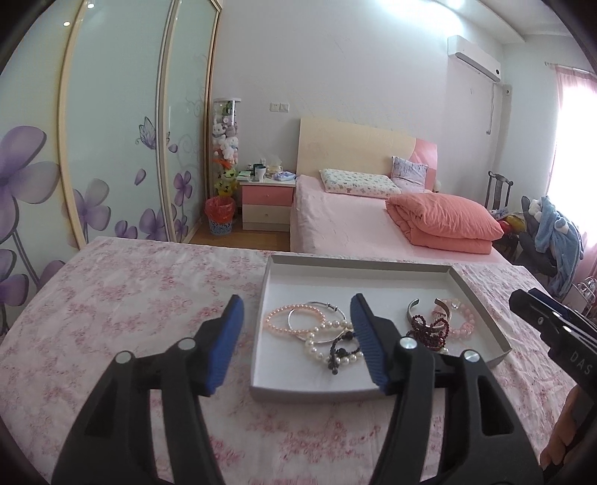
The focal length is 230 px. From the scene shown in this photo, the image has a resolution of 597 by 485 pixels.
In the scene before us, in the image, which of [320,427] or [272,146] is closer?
[320,427]

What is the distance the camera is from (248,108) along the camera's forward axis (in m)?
1.83

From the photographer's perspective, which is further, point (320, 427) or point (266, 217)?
point (266, 217)

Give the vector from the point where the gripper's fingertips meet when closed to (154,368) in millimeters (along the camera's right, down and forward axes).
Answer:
(-50, 9, -70)

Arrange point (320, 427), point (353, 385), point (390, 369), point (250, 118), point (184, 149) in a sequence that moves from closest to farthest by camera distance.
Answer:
point (390, 369), point (320, 427), point (353, 385), point (184, 149), point (250, 118)

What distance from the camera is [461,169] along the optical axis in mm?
2153

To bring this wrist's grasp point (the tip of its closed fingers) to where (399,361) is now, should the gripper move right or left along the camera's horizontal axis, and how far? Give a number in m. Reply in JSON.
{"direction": "right", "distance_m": 0.036}

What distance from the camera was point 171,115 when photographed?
119.5 cm

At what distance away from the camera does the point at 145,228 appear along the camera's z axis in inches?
45.21

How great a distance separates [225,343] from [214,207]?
1868 millimetres

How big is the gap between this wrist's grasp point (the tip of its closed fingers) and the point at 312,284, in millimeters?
205

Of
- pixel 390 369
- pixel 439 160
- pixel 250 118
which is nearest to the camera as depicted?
pixel 390 369

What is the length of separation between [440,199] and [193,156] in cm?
189.4

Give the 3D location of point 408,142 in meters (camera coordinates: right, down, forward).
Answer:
(1.116, -1.019, 1.959)

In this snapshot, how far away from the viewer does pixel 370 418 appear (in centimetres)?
16.1

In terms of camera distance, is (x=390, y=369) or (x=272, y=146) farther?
(x=272, y=146)

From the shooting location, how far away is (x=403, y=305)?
0.30 meters

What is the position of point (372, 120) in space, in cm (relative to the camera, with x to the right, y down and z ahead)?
(73.0, -120.0, 192.2)

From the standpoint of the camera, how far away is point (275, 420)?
6.29 inches

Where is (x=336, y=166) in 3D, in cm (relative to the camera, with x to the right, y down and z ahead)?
(36.4, -72.7, 205.8)

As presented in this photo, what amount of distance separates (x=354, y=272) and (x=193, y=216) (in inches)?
72.77

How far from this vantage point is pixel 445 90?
170.1cm

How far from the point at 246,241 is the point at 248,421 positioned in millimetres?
1763

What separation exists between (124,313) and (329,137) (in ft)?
6.84

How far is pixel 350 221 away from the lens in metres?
1.32

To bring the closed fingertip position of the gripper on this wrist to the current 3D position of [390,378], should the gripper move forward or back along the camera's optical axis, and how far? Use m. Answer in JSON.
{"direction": "back", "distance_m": 0.070}

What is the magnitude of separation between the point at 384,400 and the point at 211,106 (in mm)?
2302
